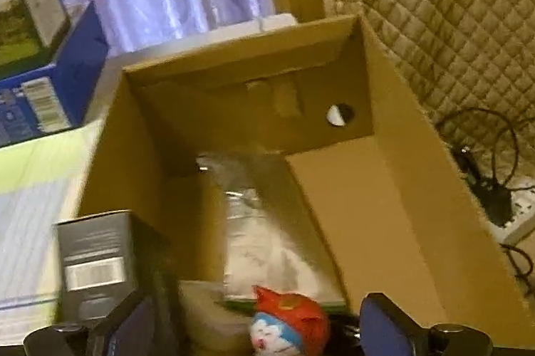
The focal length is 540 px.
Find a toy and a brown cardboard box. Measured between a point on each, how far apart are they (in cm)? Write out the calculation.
Toy: pixel (291, 324), depth ≈ 28.9 cm
Brown cardboard box: pixel (401, 228), depth ≈ 41.4 cm
Gap in the image plane ≈ 10.5 cm
Depth gap = 41.4 - 28.9 = 12.5 cm
Distance = √(gap in the image plane² + depth gap²) = √(10.5² + 12.5²) = 16.3 cm
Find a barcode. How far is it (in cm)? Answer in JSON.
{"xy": [41, 96], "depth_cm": 61.3}
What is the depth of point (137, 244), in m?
0.265
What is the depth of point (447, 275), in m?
0.324
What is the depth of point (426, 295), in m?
0.360
